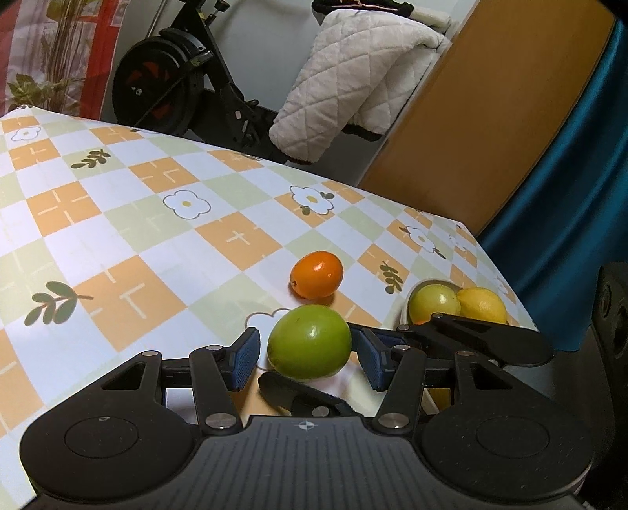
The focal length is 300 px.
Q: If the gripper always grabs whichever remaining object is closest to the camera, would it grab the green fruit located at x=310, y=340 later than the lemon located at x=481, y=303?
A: No.
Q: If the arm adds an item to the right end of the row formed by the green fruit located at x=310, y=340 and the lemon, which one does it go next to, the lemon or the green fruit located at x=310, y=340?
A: The lemon.
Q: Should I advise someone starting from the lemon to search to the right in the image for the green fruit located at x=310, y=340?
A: No.
